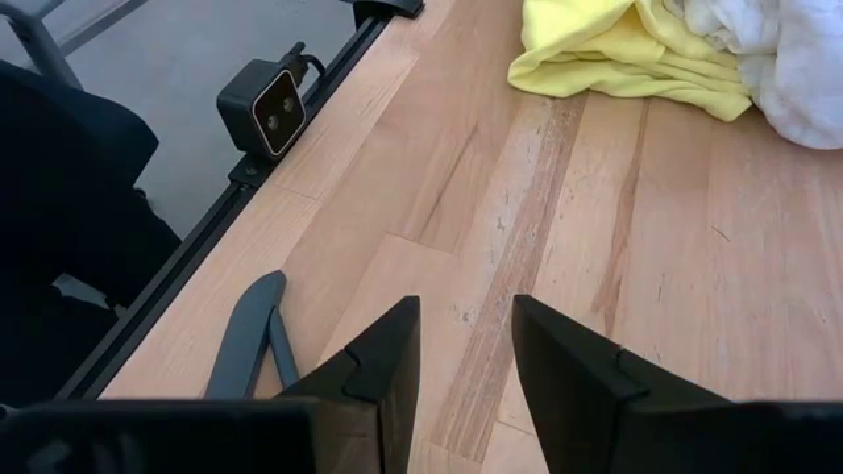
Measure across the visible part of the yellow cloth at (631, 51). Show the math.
True size ~ 16.5 cm
Edge pixels: (522, 36), (737, 66)
Size in the image = sqrt((737 - 522)**2 + (66 - 36)**2) = 217 px
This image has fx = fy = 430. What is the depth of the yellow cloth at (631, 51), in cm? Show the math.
Depth = focal length * true size / size in the image = 430 * 16.5 / 217 = 32.7 cm
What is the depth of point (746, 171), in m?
0.300
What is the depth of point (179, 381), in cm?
21.5
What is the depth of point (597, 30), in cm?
30.6
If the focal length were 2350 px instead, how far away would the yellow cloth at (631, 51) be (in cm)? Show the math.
Depth = focal length * true size / size in the image = 2350 * 16.5 / 217 = 178.7 cm
